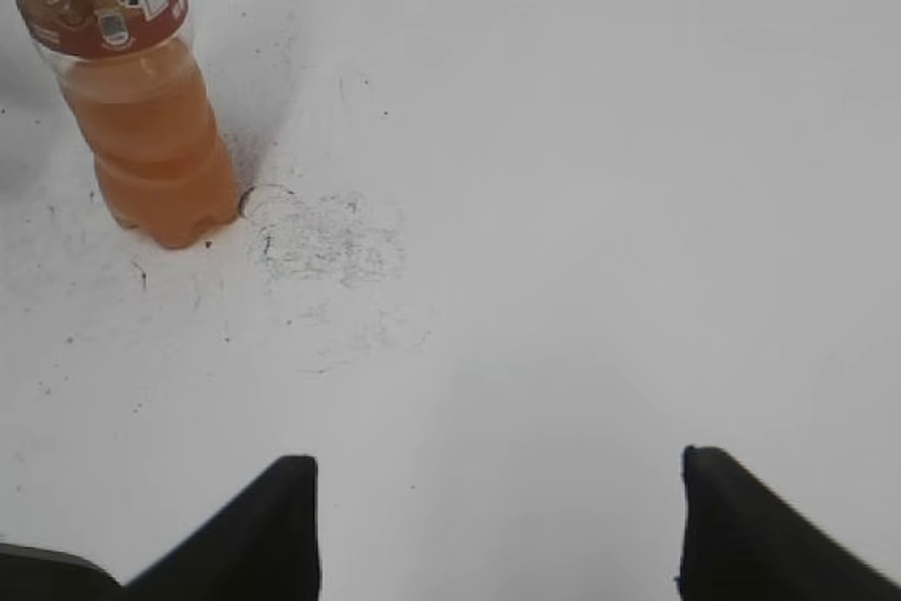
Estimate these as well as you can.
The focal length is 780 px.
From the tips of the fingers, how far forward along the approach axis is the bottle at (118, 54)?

212 millimetres

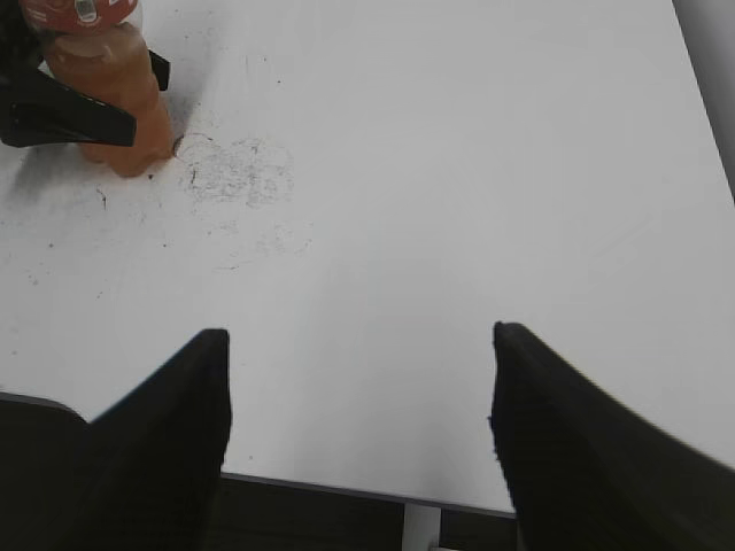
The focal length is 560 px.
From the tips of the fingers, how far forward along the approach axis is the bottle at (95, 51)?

219 millimetres

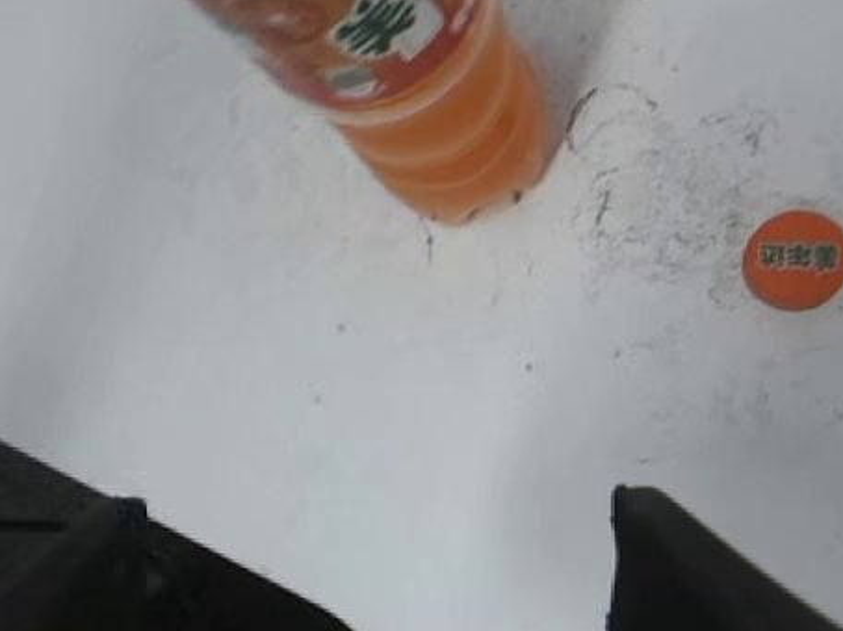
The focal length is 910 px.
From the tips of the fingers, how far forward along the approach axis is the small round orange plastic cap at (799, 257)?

151 millimetres

